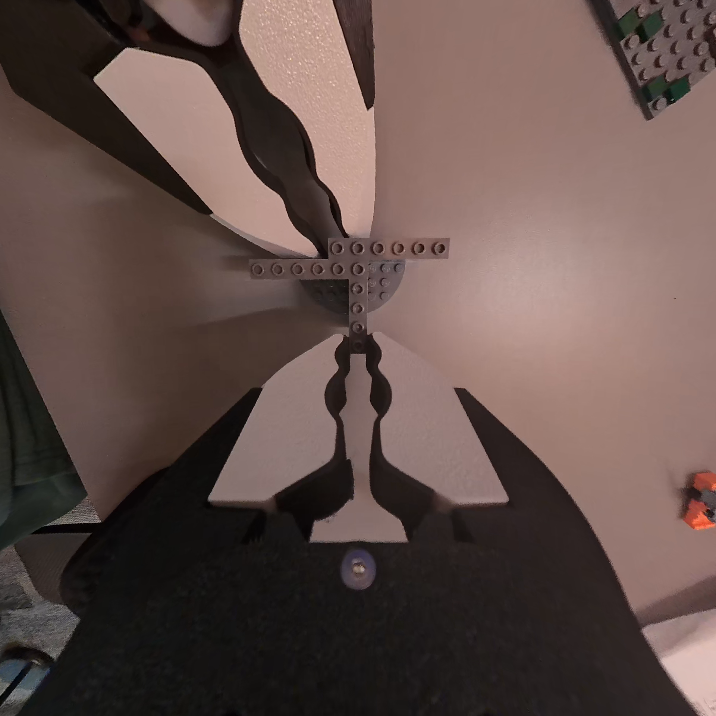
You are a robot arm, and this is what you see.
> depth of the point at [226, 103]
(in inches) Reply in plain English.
From the viewpoint of this photo, the point at [226, 103] is 3.5 inches away.
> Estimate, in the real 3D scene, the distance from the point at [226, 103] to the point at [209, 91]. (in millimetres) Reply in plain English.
The actual distance between the point at [226, 103] and the point at [209, 91] is close to 5 millimetres.
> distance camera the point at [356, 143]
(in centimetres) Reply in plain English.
The distance from the camera to the point at [356, 143] is 10.4 centimetres.
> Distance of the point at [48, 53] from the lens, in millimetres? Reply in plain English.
The point at [48, 53] appears at a camera distance of 74 millimetres.
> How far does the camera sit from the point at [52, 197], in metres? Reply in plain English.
The estimated depth of the point at [52, 197] from the camera is 0.168 metres.
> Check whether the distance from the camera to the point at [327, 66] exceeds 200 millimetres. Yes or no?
no
